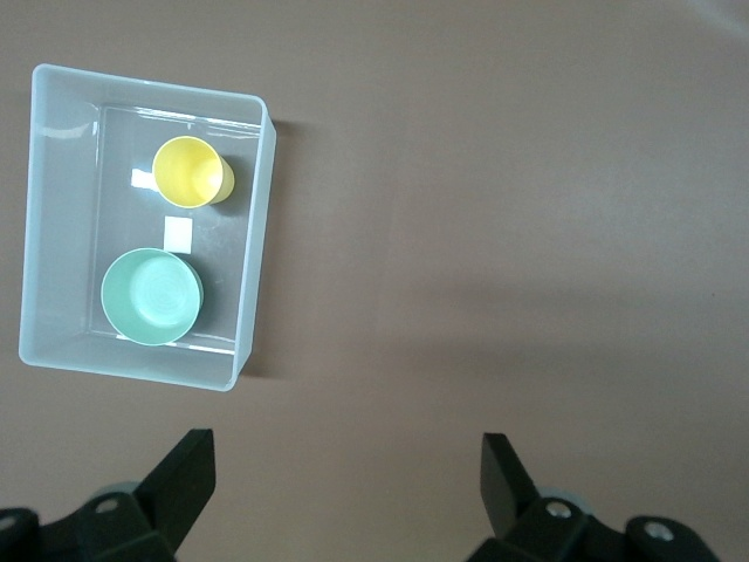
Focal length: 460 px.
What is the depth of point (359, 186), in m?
0.579
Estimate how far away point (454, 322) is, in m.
0.601
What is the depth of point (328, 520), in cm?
63.0
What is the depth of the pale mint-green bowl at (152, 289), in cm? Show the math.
Physical size ≈ 11.9 cm
Edge pixels: (135, 342), (165, 252)
Size in pixels = √((165 - 135)² + (342 - 252)²) = 95 px
Distance from the camera = focal length · physical size / size in pixels = 460 · 11.9 / 95 = 57.6 cm
